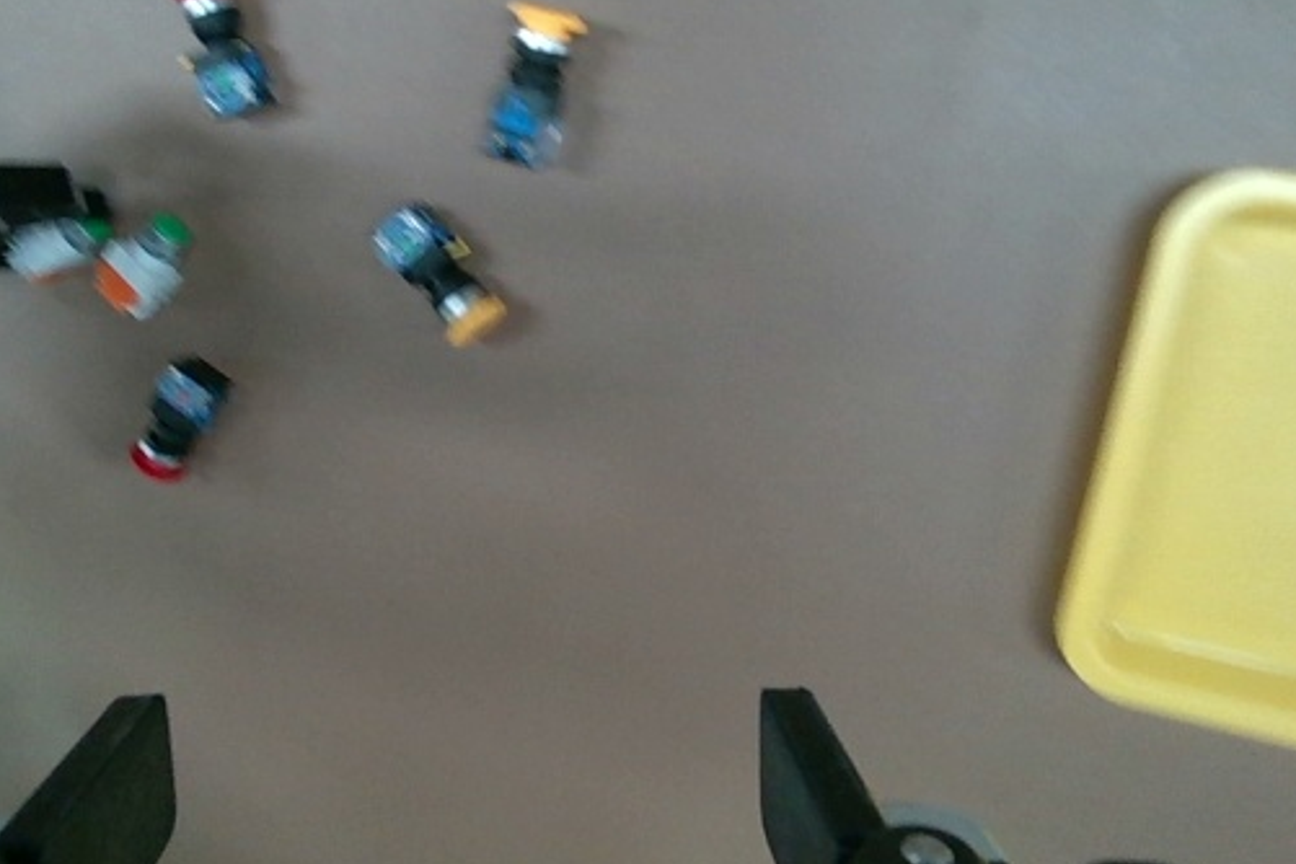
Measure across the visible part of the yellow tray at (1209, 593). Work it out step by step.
True span ≈ 26.5 cm
Edge pixels: (1206, 179), (1206, 723)
Span in the image = 723 − 179 = 544 px
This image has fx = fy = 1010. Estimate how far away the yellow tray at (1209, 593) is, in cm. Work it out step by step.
Distance from the camera = focal length × true span / span in the image = 1010 × 26.5 / 544 = 49.2 cm
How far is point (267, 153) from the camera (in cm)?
61.5
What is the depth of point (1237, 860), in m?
0.523
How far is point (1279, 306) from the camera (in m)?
0.467
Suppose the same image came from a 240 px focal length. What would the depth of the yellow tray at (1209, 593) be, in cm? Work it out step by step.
Distance from the camera = focal length × true span / span in the image = 240 × 26.5 / 544 = 11.7 cm
